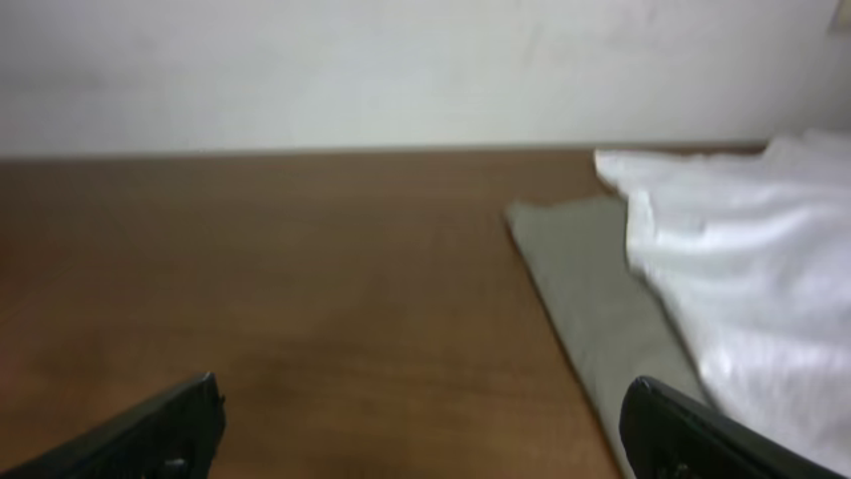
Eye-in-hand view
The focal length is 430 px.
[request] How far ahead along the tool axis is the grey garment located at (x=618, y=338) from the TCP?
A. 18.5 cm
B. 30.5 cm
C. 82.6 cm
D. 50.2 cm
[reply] A
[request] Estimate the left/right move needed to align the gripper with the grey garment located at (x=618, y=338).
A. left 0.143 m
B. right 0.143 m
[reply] B
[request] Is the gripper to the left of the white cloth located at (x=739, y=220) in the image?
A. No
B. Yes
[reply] B
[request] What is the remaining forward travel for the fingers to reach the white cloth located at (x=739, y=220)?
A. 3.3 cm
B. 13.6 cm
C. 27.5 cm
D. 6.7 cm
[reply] C
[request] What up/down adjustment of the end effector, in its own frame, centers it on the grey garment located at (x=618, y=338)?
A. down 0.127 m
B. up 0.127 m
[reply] A
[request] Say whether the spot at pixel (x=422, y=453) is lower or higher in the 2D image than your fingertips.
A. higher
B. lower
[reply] B
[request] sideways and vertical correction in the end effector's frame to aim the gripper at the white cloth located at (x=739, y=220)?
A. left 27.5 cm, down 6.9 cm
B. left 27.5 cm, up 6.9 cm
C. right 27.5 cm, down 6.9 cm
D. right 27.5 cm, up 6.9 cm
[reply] C
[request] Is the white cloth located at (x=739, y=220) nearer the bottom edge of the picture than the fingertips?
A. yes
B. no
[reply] B
